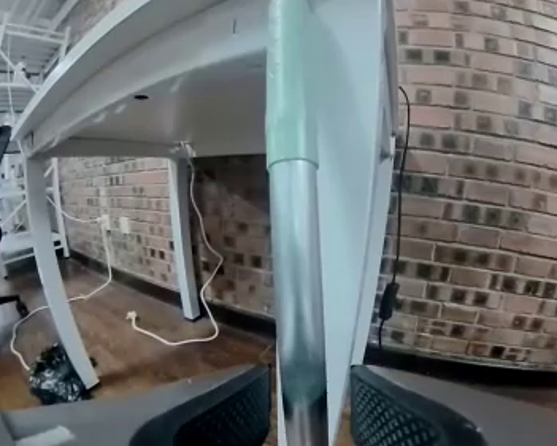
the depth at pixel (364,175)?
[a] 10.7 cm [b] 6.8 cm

a

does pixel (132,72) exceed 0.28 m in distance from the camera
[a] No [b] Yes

a

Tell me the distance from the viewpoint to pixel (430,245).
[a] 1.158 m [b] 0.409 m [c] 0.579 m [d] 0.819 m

c

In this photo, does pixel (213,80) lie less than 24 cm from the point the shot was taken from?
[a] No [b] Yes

b

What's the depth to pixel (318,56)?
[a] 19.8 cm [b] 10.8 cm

b

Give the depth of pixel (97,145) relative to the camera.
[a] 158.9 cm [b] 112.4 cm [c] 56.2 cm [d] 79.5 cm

c

